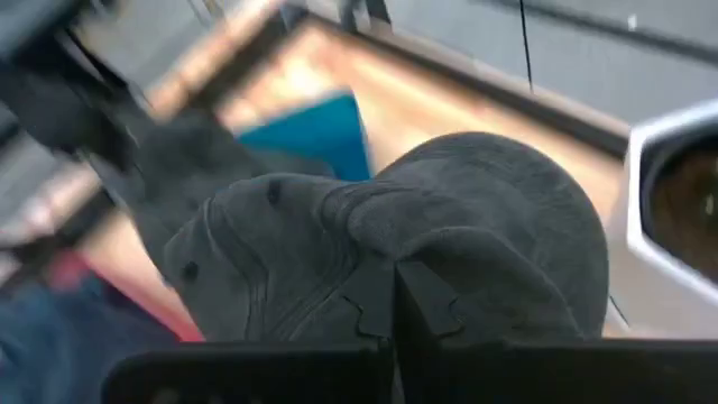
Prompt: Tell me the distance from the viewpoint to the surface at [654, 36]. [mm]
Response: 1350mm

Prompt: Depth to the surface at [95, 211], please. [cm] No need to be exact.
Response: 55cm

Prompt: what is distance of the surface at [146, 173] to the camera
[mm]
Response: 377mm

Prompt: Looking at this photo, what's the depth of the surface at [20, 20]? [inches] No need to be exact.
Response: 26in

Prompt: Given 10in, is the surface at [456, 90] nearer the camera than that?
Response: no

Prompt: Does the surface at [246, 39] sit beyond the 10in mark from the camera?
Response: yes

